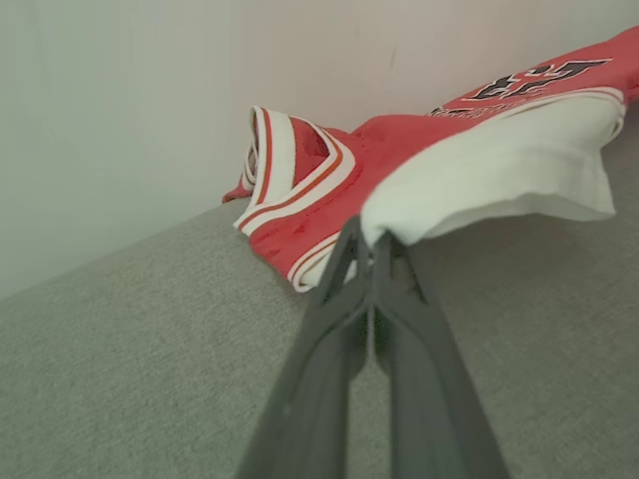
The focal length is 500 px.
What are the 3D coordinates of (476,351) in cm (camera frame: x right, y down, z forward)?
(5.6, 4.0, 17.0)

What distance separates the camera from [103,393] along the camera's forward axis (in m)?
0.200

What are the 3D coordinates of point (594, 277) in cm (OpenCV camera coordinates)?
(10.8, 1.5, 18.4)

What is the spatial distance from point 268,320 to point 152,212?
259 mm

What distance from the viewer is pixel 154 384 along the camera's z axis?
0.645ft

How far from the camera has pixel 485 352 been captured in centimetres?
16.9

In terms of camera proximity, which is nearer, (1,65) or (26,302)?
(26,302)

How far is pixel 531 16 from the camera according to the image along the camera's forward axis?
489 mm

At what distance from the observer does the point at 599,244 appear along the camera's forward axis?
19.9 centimetres

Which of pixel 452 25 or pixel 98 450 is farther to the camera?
pixel 452 25

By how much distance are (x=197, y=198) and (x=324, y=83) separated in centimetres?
15.2

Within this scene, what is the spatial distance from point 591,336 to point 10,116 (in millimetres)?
390

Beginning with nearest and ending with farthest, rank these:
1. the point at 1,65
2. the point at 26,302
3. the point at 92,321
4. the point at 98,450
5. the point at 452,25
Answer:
the point at 98,450
the point at 92,321
the point at 26,302
the point at 1,65
the point at 452,25

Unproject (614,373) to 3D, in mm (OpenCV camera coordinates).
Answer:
(94, 43, 150)

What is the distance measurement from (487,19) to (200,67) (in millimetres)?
287

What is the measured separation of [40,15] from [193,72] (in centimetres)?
10.7

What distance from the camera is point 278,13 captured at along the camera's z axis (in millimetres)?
396

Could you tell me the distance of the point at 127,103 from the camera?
0.386 m

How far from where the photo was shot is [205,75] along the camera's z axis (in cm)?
39.8

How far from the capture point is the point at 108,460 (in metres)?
0.174

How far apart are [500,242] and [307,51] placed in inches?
10.91

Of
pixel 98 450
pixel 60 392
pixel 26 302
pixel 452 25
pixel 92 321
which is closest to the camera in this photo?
pixel 98 450

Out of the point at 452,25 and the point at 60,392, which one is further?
the point at 452,25
